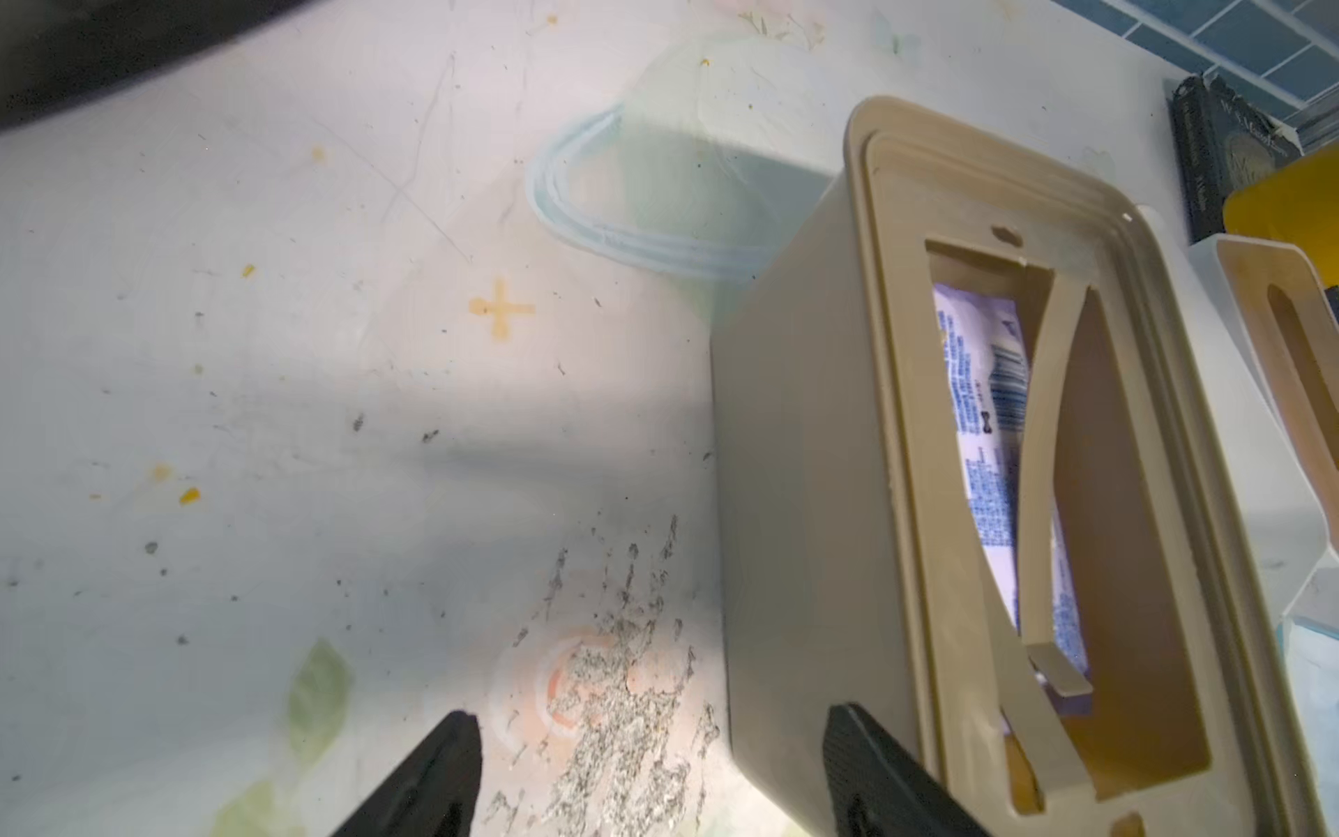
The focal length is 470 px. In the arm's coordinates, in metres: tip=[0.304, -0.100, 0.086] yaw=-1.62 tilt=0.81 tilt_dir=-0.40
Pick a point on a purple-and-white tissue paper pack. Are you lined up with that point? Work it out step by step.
Purple-and-white tissue paper pack: pixel (978, 434)
Going straight down, the gripper lands at: (580, 662)
Error right in the picture ~ 0.102 m
Error up in the picture ~ 0.065 m
Picture right, in the arm's axes = (cos(yaw), sin(yaw)) = (cos(-1.62), sin(-1.62)) = (-0.049, -0.999)
Picture up, in the arm's axes = (-sin(yaw), cos(yaw)) = (0.999, -0.049)
Move = error right * picture right + error up * picture up = 0.102 * (-0.049, -0.999) + 0.065 * (0.999, -0.049) = (0.060, -0.105) m
Target = tip + move = (0.304, -0.100) + (0.060, -0.105) = (0.364, -0.205) m
Distance to move = sqrt(0.060**2 + (-0.105)**2) = 0.121 m
Lined up (within 0.02 m)? 0.121 >= 0.02, so no
